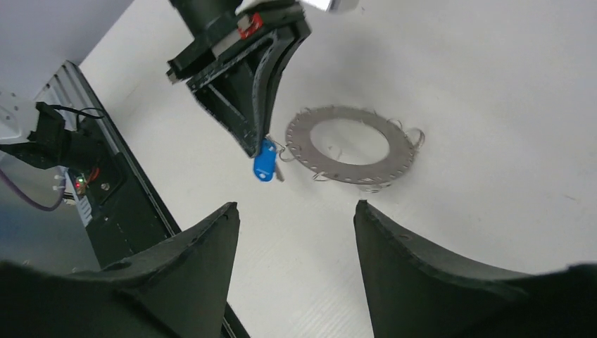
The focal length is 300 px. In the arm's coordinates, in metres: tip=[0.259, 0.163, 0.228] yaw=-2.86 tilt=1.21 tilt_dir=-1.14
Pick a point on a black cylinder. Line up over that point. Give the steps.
Black cylinder: at (193, 15)
Going straight down, the gripper lands at: (371, 240)
Gap right in the picture ≈ -0.075 m
Gap up in the picture ≈ 0.140 m
Picture right, in the arm's axes = (cos(yaw), sin(yaw)) = (cos(-2.86), sin(-2.86)) = (-0.961, -0.278)
Picture up, in the arm's axes = (-sin(yaw), cos(yaw)) = (0.278, -0.961)
Move = gap right · picture right + gap up · picture up = -0.075 · (-0.961, -0.278) + 0.140 · (0.278, -0.961) = (0.111, -0.114) m
New position = tip + move = (0.259, 0.163) + (0.111, -0.114) = (0.370, 0.049) m
Length of the move = √(0.111² + (-0.114)²) = 0.159 m
Already lined up (within 0.02 m)? 0.159 ≥ 0.02, so no
